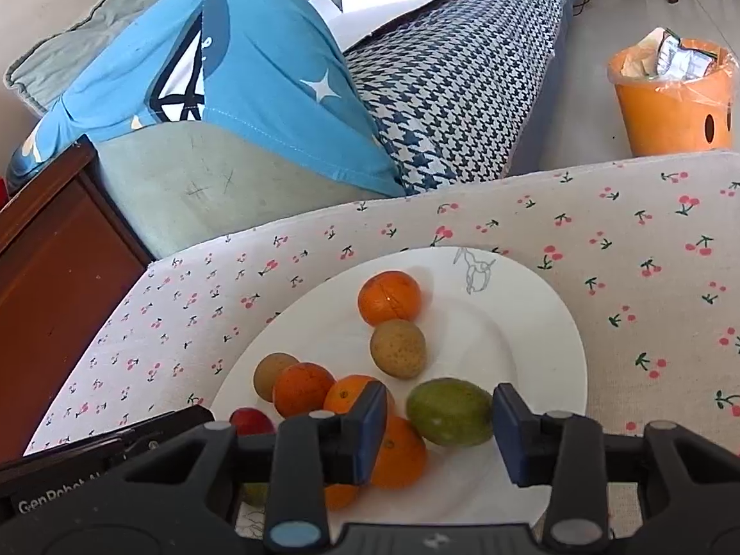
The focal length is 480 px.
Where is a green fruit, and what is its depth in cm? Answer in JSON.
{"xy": [450, 410], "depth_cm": 13.6}
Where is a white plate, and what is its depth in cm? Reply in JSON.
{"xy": [493, 323], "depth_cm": 22.4}
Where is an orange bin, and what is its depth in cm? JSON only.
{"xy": [671, 118], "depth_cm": 55.8}
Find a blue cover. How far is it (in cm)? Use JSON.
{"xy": [233, 49], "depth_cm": 28.6}
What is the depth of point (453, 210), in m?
0.316
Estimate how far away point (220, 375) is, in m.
0.292
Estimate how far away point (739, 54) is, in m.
1.021
